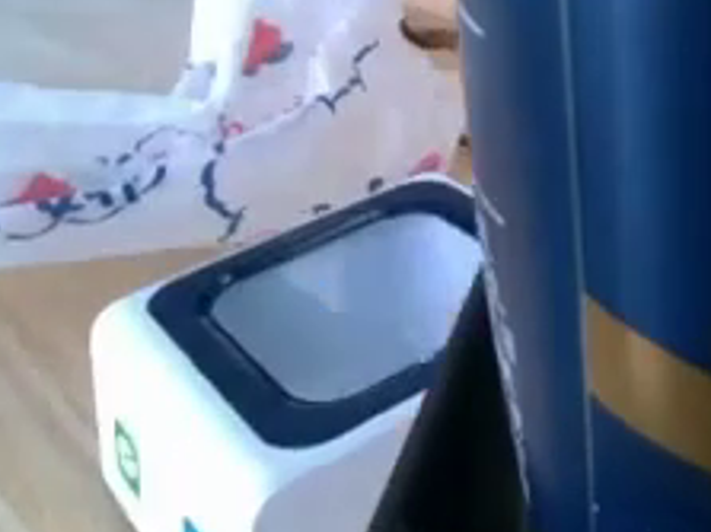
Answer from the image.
Distance from camera: which is greater, the surface at x=20, y=224 or the surface at x=240, y=511?
Answer: The farther one is the surface at x=20, y=224.
Let me know the depth of the surface at x=23, y=495.
Answer: 0.300 m or so.
Need to know the nearer one: the surface at x=371, y=469 or the surface at x=65, y=517.
Answer: The surface at x=371, y=469 is the nearer one.
How far from the surface at x=55, y=297 is the surface at x=221, y=524?
Answer: 0.189 m
depth from camera for the surface at x=221, y=524
Answer: Somewhere near 0.219 m.
